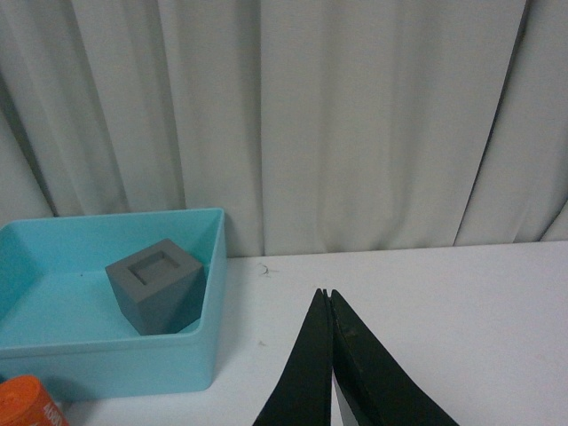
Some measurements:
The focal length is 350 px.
Input: From the camera's point of view, is the point at column 519, row 139 more than 100 cm away?
Output: no
Input: How far apart are the point at column 174, row 382 and the box @ column 115, row 355 in real space, point to point?
Output: About 7.2 cm.
Input: Is the box @ column 115, row 355 out past 19 cm from the camera?
Output: yes
Input: depth from camera for the point at column 240, row 298
Output: Somewhere near 50.9 cm.
Input: Looking at this photo, what's the depth of the point at column 234, row 343?
Output: Close to 44.3 cm.
Input: depth from camera for the point at column 470, row 205
Output: Approximately 54.9 cm.
Input: What depth would a depth sensor at the camera report for the point at column 174, row 382?
Output: About 37.2 cm.
